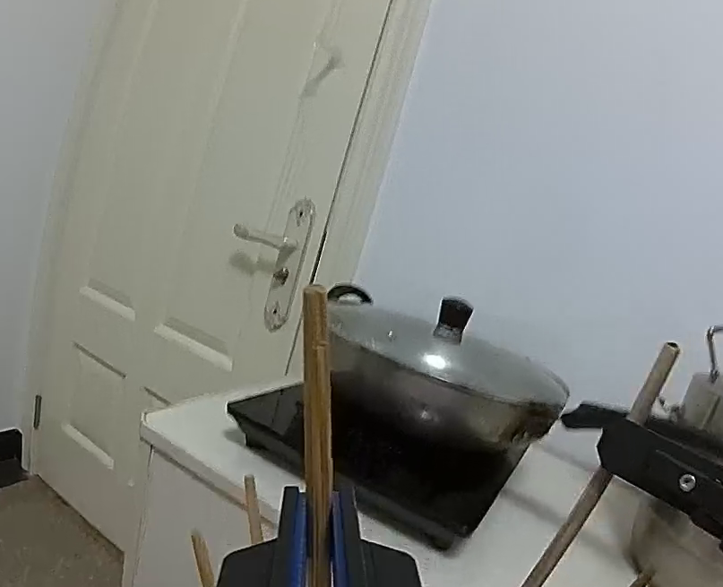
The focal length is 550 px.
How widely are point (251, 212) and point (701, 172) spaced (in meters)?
0.820

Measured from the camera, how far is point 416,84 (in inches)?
36.48

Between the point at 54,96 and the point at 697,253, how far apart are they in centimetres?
154.1

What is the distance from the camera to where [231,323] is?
1.109 meters

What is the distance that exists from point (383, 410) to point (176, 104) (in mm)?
946

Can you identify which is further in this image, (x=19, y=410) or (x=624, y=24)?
(x=19, y=410)

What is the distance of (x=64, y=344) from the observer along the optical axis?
1.372 metres

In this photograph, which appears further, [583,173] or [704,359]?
[583,173]

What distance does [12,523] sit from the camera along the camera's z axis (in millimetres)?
1216

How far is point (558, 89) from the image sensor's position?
81.8cm

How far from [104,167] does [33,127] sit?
273mm

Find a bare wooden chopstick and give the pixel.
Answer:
[317,459]

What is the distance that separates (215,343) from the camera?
1130mm

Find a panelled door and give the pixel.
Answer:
(244, 172)

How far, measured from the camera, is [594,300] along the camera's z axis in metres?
0.798

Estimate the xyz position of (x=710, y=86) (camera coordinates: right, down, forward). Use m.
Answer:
(0.552, -0.344, 0.707)

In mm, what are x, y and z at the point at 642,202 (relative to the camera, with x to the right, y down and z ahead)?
(429, -149, 765)

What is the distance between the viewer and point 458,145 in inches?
35.25

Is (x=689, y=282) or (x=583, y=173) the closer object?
(x=689, y=282)
